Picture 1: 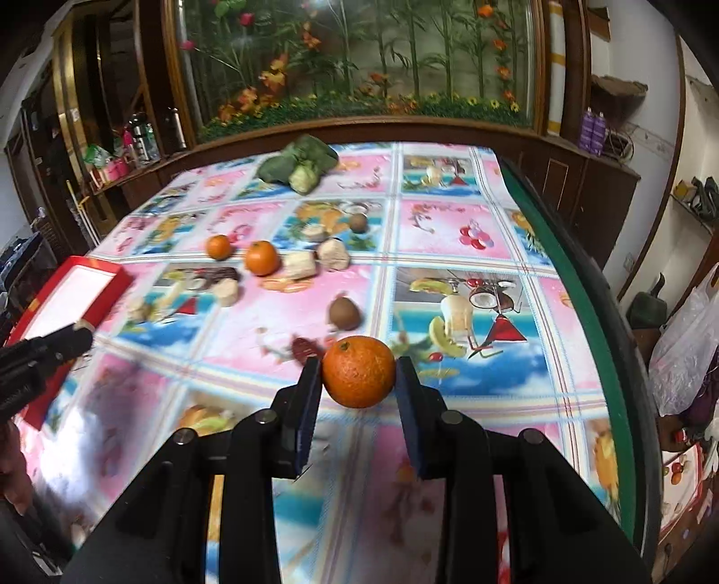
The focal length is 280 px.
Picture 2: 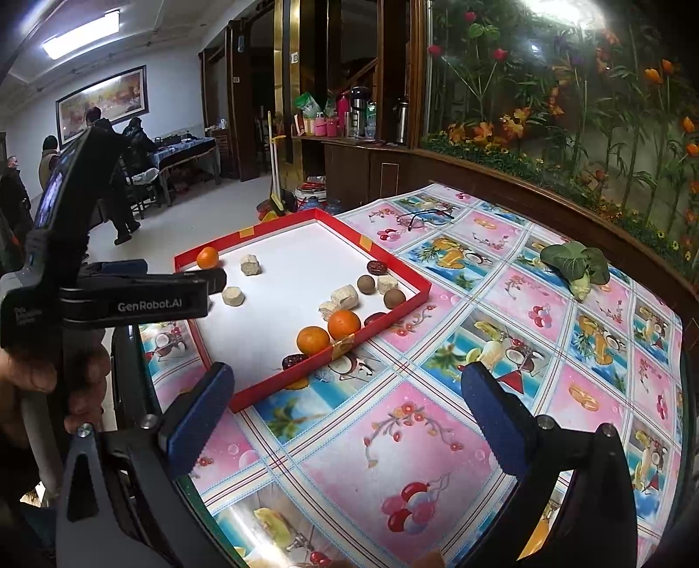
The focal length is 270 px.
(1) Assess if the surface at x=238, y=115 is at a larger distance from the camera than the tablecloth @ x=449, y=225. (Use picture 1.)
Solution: yep
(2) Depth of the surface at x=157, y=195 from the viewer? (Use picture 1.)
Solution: 526 millimeters
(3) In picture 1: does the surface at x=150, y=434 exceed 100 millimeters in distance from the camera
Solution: yep
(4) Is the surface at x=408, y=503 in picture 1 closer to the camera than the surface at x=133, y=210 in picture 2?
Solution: yep
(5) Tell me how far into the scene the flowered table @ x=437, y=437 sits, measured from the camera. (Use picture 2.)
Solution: 195 millimeters
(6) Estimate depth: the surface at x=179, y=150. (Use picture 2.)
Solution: 2680 millimeters
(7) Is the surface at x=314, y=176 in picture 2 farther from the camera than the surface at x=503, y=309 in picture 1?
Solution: yep
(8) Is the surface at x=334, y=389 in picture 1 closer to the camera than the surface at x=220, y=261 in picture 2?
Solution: yep
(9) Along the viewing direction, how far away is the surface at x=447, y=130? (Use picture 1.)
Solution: 992 millimeters
